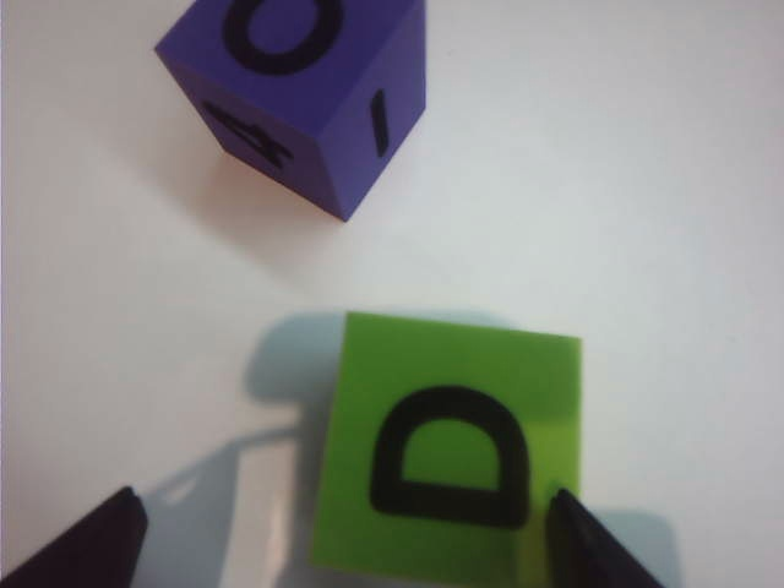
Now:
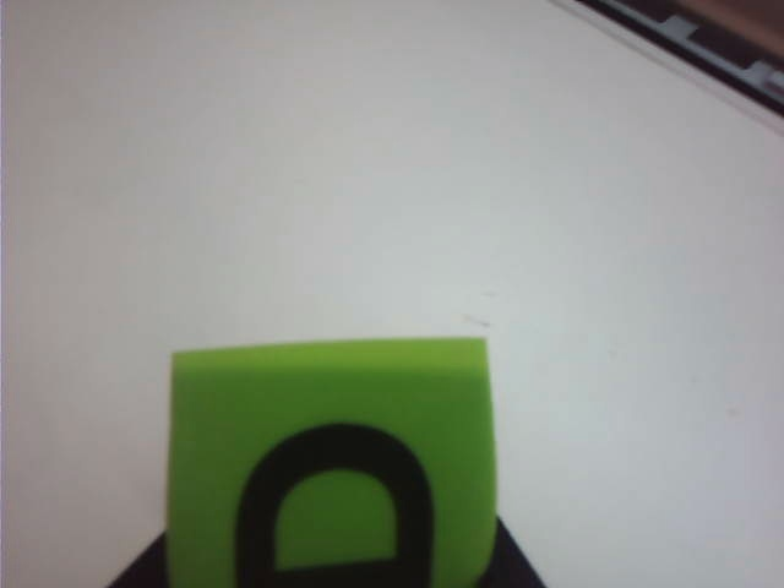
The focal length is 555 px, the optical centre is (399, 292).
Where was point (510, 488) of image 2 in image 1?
[560, 92]
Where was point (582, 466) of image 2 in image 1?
[658, 60]
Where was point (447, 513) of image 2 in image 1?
moved
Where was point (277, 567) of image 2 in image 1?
on the gripper
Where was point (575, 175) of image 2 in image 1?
out of view
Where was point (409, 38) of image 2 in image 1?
out of view
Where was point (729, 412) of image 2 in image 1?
out of view
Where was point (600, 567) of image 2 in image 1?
[684, 170]
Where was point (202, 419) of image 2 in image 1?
moved
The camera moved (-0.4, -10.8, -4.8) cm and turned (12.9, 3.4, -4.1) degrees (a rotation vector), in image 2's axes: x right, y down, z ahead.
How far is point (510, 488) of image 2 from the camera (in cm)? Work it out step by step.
In image 1: (560, 92)
Lens distortion: small
Without the rotation = (560, 92) rotated by (-12.9, -3.4, 4.1) degrees = (526, 236)
Disparity in y = 236 - 488 = -252 px
Pixels from centre = 236 - 292 = -56 px
Depth = (focal length * move down - pixels from centre * move ahead) / disparity = (555 * (-10.8) - (-56) * (-4.8)) / (-252) = (-5994 - 268.8) / (-252) = -6262.8 / (-252) = 24.9 cm
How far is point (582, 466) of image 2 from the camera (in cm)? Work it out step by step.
In image 1: (658, 60)
Lens distortion: small
Without the rotation = (658, 60) rotated by (-12.9, -3.4, 4.1) degrees = (615, 216)
Disparity in y = 216 - 466 = -250 px
Pixels from centre = 216 - 292 = -76 px
Depth = (focal length * move down - pixels from centre * move ahead) / disparity = (555 * (-10.8) - (-76) * (-4.8)) / (-250) = (-5994 - 364.8) / (-250) = -6358.8 / (-250) = 25.4 cm
